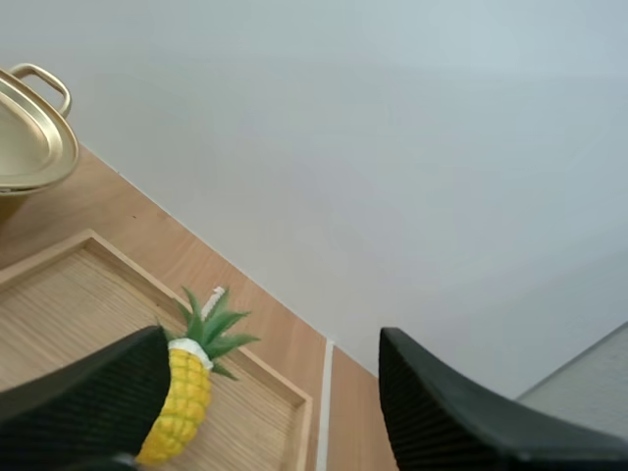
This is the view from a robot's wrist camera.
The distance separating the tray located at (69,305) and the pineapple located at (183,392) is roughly 13 cm.
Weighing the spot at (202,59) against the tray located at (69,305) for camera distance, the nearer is the tray located at (69,305).
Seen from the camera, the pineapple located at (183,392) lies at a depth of 23 cm.
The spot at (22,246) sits 30 cm from the camera.
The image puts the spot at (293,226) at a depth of 47 cm.
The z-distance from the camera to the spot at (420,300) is 50 cm.
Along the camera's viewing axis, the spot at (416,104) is 41 cm out.
